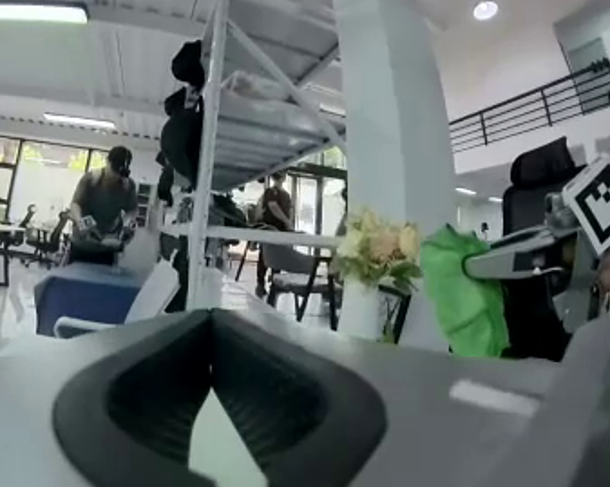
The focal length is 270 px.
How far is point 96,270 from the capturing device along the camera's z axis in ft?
4.747

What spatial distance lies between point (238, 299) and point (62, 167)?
405.9 centimetres

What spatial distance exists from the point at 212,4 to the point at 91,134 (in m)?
3.166

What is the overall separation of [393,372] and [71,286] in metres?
1.631

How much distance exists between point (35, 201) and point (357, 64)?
4922mm

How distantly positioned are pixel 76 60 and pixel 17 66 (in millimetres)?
959

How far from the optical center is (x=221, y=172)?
174.1 cm

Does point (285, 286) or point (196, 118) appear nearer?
point (196, 118)

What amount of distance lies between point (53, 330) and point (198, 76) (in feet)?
4.971

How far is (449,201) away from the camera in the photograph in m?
0.775

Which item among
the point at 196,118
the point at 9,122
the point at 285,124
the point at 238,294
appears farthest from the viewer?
the point at 9,122

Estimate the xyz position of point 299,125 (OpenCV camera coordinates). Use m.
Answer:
(-0.003, -0.446, 1.001)

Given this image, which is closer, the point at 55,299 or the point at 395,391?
the point at 395,391

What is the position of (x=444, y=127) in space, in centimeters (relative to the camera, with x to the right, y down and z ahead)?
(43.2, -31.7, 77.9)

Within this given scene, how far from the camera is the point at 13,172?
267.8cm

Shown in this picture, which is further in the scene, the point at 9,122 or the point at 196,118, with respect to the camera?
the point at 9,122

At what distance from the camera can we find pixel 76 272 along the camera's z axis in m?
1.278

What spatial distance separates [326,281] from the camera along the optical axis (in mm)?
1863

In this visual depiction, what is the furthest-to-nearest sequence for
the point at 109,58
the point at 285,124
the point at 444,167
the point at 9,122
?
the point at 9,122 → the point at 109,58 → the point at 285,124 → the point at 444,167

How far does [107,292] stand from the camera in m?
1.222

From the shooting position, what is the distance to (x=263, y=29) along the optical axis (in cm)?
91.8

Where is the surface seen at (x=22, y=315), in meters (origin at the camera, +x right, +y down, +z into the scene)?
(-2.344, 0.824, 1.599)

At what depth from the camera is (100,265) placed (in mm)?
1645
